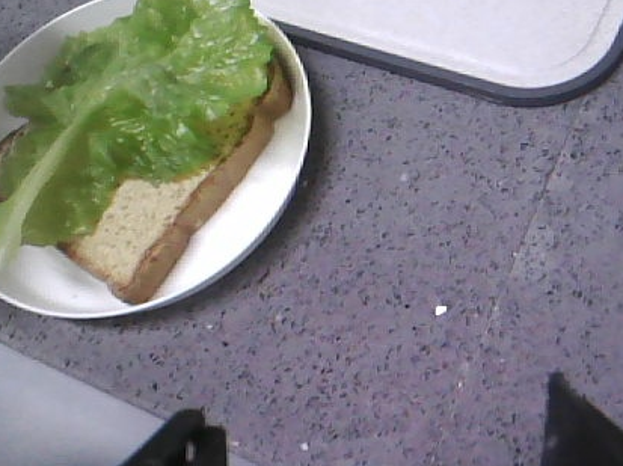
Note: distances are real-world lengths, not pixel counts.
**Question:** Judging from the image, how far is the point at (67, 460) from the point at (558, 124)? Answer in a sentence.
**Answer:** In the real scene, the point at (67, 460) and the point at (558, 124) are separated by 113.5 cm, point to point.

**Question:** Estimate the camera's range to the point at (433, 92). Answer in a sentence.
**Answer:** The z-distance from the camera to the point at (433, 92) is 36.1 cm.

**Question:** Next, the distance between the point at (30, 106) and the point at (23, 409). Answer in a sentence.
**Answer:** The segment joining the point at (30, 106) and the point at (23, 409) has a length of 107.7 cm.

**Question:** How far back from the lens is the point at (73, 412)? Answer in a sentence.
**Answer:** From where the picture was taken, the point at (73, 412) is about 129.1 cm away.

**Question:** What is the depth value of the point at (558, 124)? Answer in a sentence.
**Answer:** Relative to the camera, the point at (558, 124) sits at a depth of 33.6 cm.

